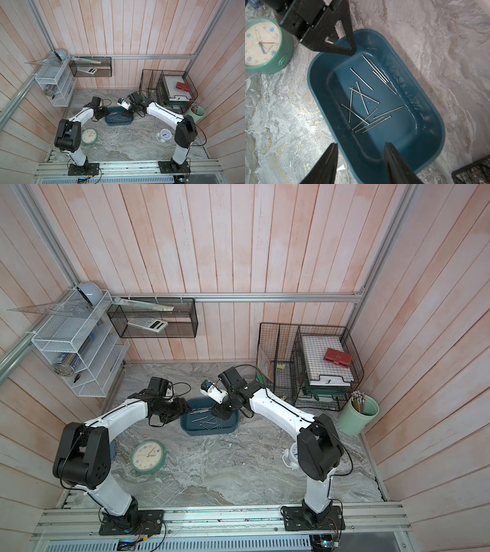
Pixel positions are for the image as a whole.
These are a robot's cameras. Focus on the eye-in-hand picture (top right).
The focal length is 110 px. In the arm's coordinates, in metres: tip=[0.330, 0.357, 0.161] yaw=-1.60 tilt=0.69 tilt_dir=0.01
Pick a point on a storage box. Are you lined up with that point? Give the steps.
Storage box: pixel (397, 137)
Spot straight below the gripper: (366, 128)
Offset right in the picture ≈ 0.066 m
Offset up in the picture ≈ -0.014 m
Picture right, in the arm's axes = (cos(yaw), sin(yaw)) = (cos(-1.60), sin(-1.60)) = (-0.029, -1.000)
Picture up, in the arm's axes = (-sin(yaw), cos(yaw)) = (1.000, -0.029)
Move = offset right × picture right + offset up × picture up = 0.066 × (-0.029, -1.000) + (-0.014) × (1.000, -0.029) = (-0.016, -0.066) m
New position = tip + move = (0.330, 0.357) + (-0.016, -0.066) = (0.314, 0.291) m
Distance to move = √((-0.016)² + (-0.066)²) = 0.068 m
Lined up (within 0.02 m)? 0.068 ≥ 0.02, so no
